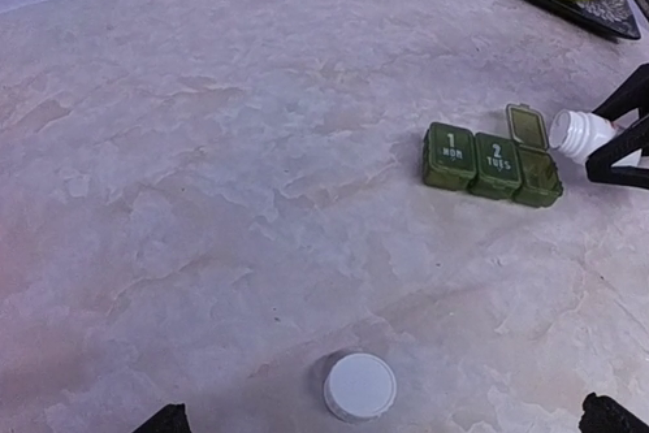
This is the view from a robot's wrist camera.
If the white bottle at [578, 131] is towed to the left on screen, is it being pulled toward the white cap at [360, 385]?
Answer:
Yes.
If the white cap at [360, 385] is nudged a bit to the left in the camera view, does the horizontal gap between it and the white bottle at [578, 131] shrink?
Answer:
No.
